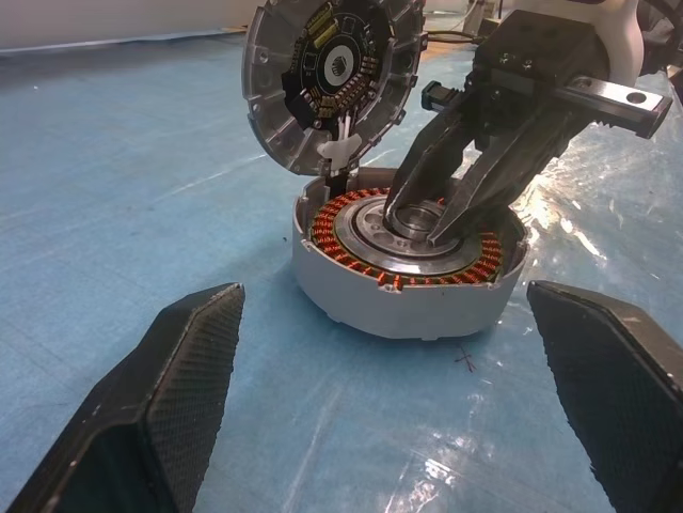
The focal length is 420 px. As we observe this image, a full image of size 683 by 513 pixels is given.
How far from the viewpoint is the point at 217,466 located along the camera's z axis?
117mm

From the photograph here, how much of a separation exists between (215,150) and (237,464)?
233mm

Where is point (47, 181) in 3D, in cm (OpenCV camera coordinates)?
(-17.6, -4.7, 24.4)

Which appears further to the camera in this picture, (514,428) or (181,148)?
(181,148)

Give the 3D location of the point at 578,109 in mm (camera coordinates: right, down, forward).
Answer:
(91, -58, 160)

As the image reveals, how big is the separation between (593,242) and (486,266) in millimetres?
119

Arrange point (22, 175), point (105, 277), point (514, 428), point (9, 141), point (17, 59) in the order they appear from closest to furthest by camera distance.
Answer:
point (514, 428) → point (105, 277) → point (22, 175) → point (9, 141) → point (17, 59)

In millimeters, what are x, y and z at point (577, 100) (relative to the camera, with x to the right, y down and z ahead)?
(89, -61, 157)

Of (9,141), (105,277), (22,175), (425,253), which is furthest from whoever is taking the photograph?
(9,141)

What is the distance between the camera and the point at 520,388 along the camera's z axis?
148 mm

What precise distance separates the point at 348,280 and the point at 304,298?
0.040m

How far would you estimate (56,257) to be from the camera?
18.8cm

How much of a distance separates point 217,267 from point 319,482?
10.6 cm

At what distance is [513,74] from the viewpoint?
0.541ft

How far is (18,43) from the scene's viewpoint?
0.466 meters

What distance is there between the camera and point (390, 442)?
12.7 centimetres

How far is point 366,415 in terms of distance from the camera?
0.442 feet

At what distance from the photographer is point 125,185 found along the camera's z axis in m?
0.246

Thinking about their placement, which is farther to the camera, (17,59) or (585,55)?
(17,59)

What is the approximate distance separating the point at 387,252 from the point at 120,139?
24.5 centimetres

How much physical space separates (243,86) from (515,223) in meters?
0.118

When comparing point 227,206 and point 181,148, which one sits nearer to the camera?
point 227,206

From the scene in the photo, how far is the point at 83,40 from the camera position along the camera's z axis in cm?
52.2
